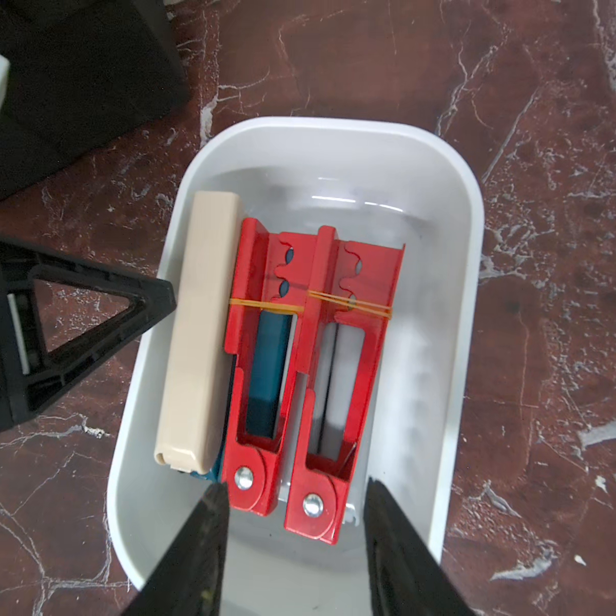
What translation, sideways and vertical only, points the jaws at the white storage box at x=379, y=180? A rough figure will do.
53 millimeters right and 55 millimeters up in the end effector's frame.
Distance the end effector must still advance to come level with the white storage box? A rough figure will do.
Roughly 169 millimeters.
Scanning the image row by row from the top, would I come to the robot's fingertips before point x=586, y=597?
Yes.
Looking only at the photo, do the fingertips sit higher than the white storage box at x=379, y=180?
No.
